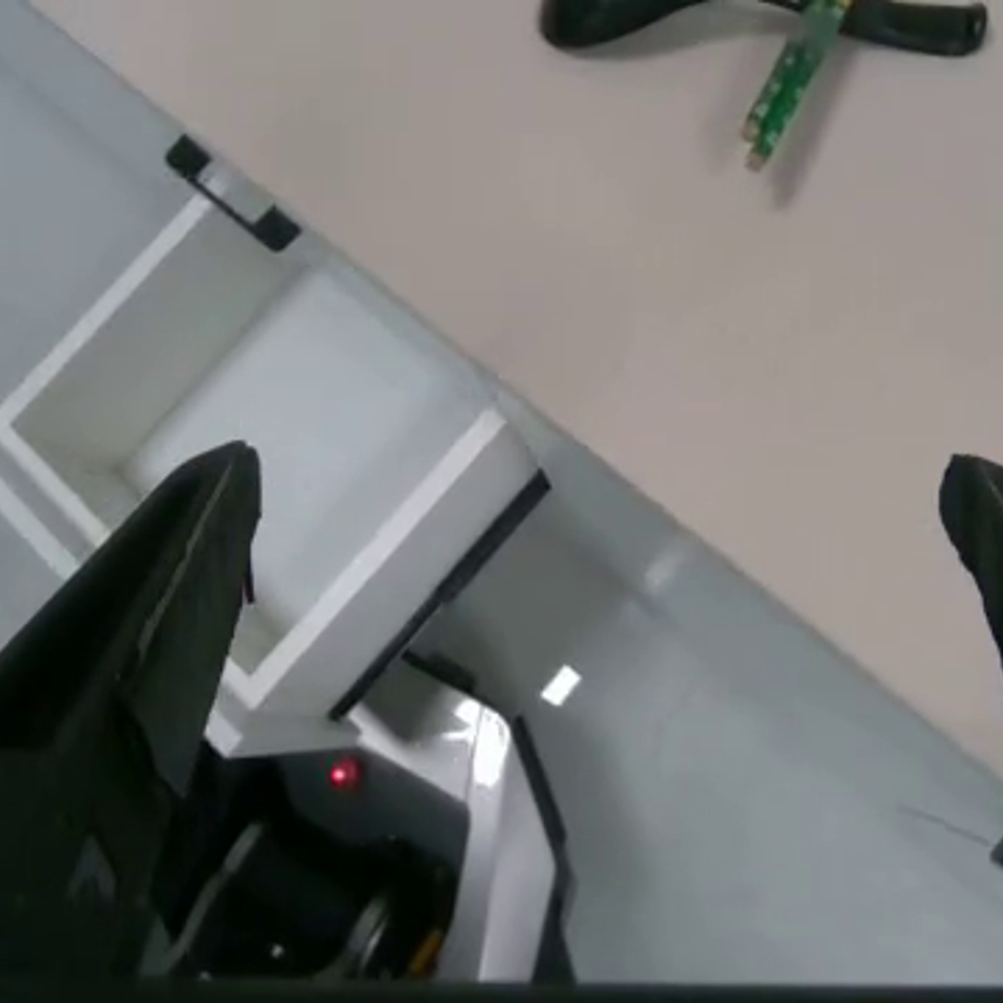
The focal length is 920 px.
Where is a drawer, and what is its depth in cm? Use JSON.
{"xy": [243, 344], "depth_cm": 85.4}
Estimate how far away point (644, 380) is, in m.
0.361
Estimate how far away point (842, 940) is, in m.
1.022
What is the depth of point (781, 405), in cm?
35.3
